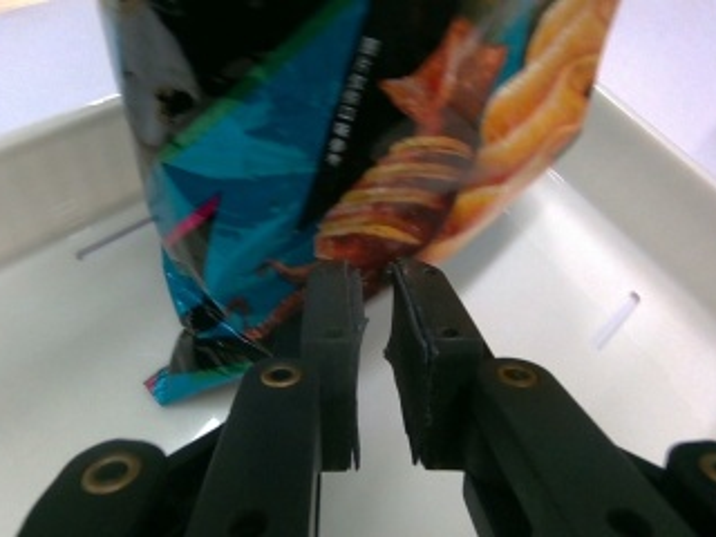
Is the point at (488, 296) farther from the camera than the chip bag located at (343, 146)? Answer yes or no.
yes
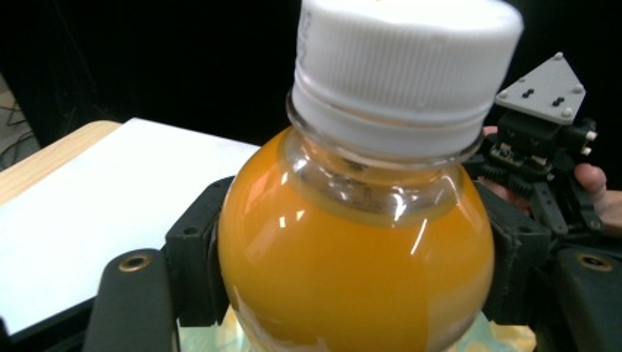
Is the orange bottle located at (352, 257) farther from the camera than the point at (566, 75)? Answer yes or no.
no
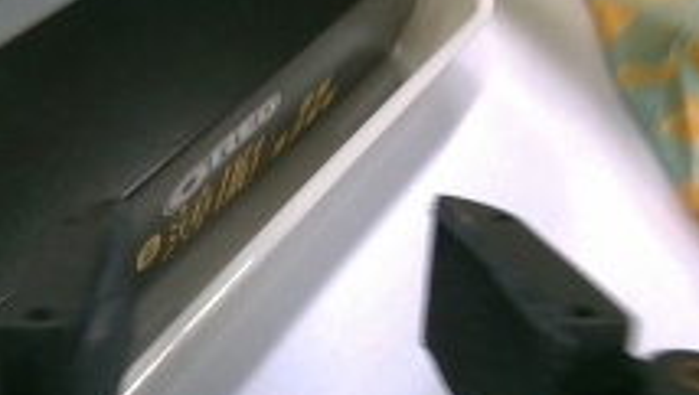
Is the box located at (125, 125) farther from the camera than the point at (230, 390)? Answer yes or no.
no
